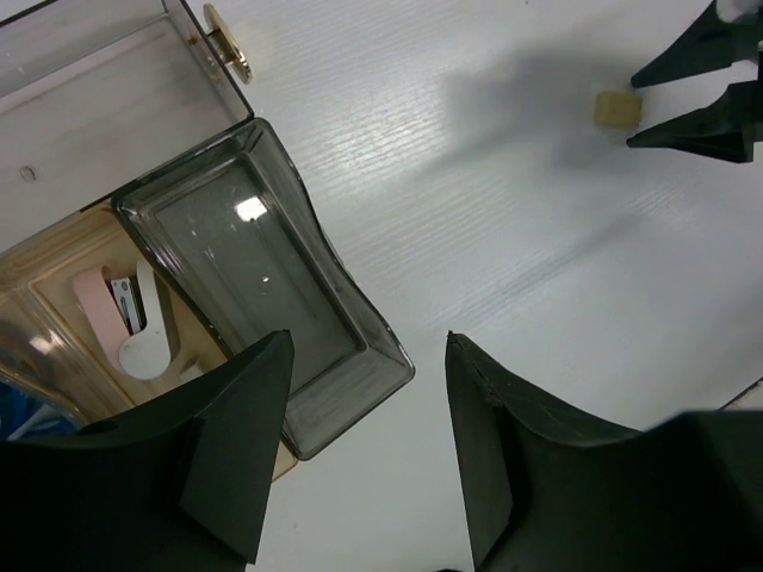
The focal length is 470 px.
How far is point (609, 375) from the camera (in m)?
0.392
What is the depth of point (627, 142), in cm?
35.0
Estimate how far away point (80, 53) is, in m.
0.245
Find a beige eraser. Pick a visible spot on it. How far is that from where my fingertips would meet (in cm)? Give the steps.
Where the fingertips would meet: at (364, 344), depth ≈ 14.9 cm
Beige eraser: at (618, 107), depth ≈ 35.1 cm
Ahead = object depth - fingertip depth = 35.1 - 14.9 = 20.2 cm
Right of the fingertips ≈ 18.3 cm
Down from the fingertips ≈ -15.4 cm
Straight-line distance = √(ahead² + right² + down²) = √(20.2² + 18.3² + (-15.4)²) = 31.3 cm
